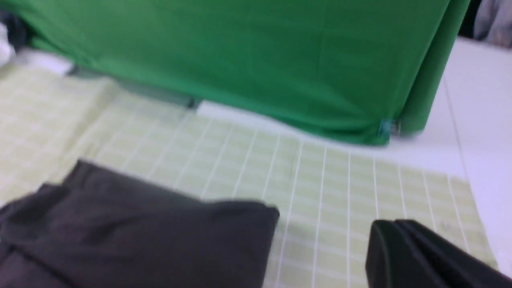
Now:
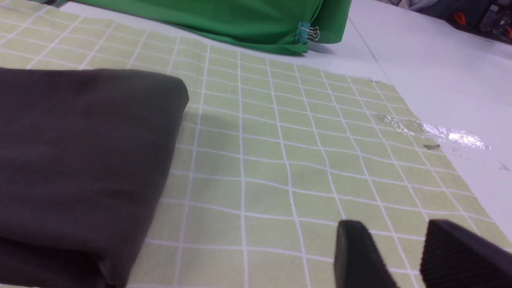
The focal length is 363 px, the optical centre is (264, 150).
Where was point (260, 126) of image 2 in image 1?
[332, 236]
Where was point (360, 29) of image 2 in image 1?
[452, 102]
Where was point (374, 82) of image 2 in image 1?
[450, 178]
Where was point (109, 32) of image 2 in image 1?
[229, 135]
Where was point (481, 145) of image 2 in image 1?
out of view
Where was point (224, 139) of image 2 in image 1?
[303, 250]
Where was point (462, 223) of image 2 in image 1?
out of view
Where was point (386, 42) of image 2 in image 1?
[478, 118]
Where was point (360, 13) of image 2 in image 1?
[459, 75]
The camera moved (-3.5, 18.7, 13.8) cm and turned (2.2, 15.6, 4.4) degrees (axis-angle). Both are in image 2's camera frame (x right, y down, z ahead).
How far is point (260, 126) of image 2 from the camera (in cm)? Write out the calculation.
Same point in image 1: (332, 236)
Lens distortion: small
With the camera's turn undone = (332, 236) rotated by (-2.2, -15.6, -4.4) degrees = (239, 248)
Parallax in y = 248 - 126 = 122 px
Pixels from centre = 248 - 150 = 98 px
Depth = (focal length * move down - pixels from centre * move ahead) / parallax = (363 * 18.7 - 98 * 13.8) / 122 = (6788.1 - 1352.4) / 122 = 5435.7 / 122 = 44.6 cm
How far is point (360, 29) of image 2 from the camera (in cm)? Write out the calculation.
Same point in image 1: (452, 102)
Lens distortion: small
With the camera's turn undone = (452, 102) rotated by (-2.2, -15.6, -4.4) degrees = (336, 111)
Parallax in y = 111 - 29 = 82 px
Pixels from centre = 111 - 150 = -39 px
Depth = (focal length * move down - pixels from centre * move ahead) / parallax = (363 * 18.7 - (-39) * 13.8) / 82 = (6788.1 - (-538.2)) / 82 = 7326.3 / 82 = 89.3 cm
